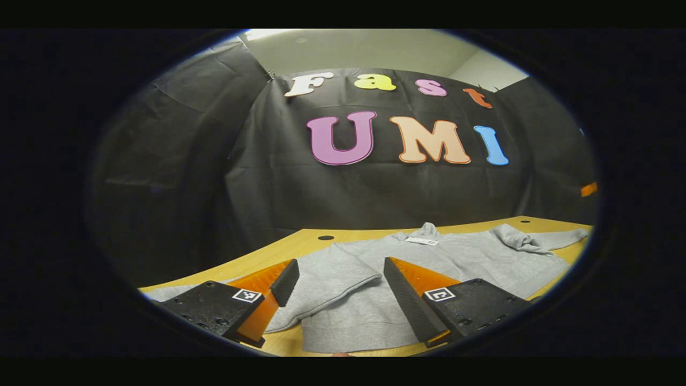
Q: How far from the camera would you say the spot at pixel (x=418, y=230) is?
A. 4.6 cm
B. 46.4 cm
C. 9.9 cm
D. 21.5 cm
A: B
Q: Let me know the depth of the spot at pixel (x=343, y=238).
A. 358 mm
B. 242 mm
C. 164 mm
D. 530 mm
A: D
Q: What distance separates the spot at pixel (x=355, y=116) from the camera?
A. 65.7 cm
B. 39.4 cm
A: A
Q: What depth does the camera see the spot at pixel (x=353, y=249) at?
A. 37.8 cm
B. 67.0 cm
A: A
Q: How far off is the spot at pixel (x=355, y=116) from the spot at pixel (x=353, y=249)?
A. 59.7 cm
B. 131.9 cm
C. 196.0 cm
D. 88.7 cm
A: A
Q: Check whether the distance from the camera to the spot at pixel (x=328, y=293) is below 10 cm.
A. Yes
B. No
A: B
